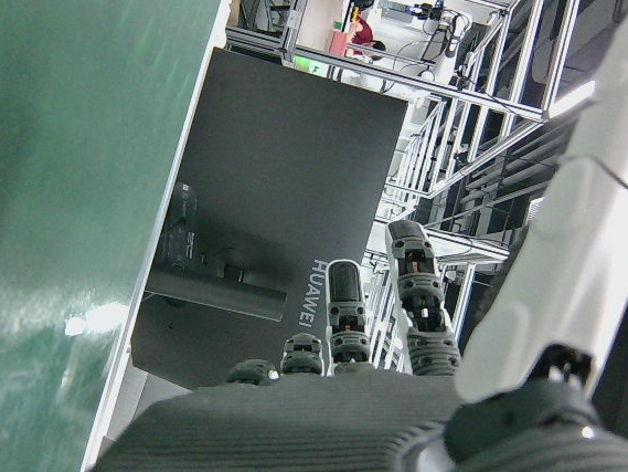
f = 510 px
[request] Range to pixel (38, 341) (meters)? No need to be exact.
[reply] Approx. 0.15 meters
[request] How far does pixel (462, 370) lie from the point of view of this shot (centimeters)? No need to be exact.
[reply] Approx. 8 centimeters
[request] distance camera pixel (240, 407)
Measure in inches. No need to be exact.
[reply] Approx. 3 inches
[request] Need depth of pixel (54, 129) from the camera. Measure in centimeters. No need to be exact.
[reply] Approx. 13 centimeters
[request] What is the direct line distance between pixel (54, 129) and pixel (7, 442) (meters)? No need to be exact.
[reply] Approx. 0.10 meters
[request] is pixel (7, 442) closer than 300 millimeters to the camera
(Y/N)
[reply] Y
